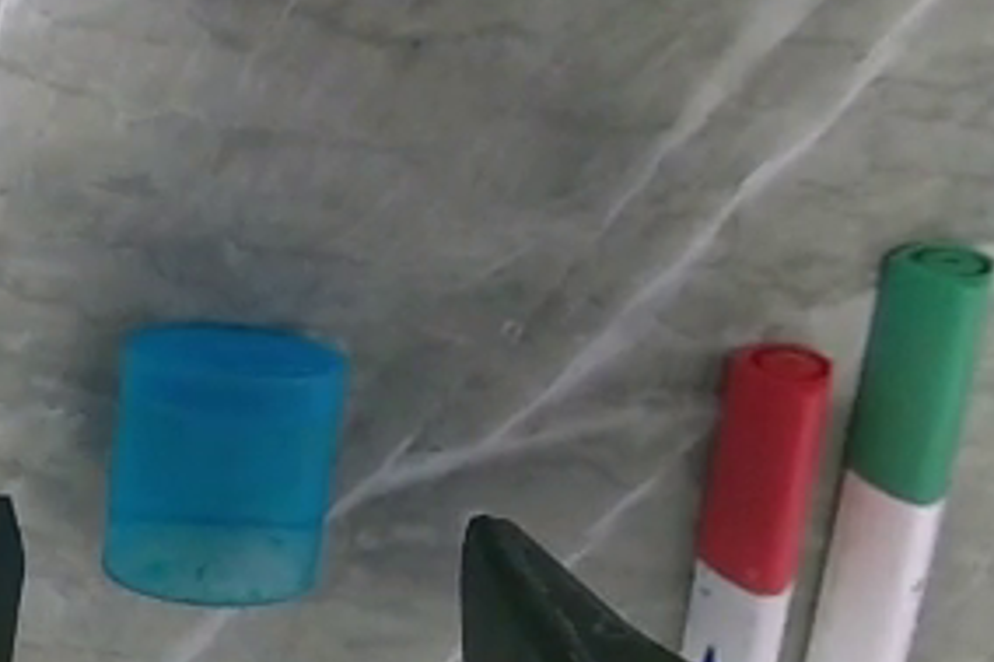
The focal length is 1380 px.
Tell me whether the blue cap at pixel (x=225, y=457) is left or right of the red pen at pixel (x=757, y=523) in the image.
Left
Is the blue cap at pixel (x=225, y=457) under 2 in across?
Yes
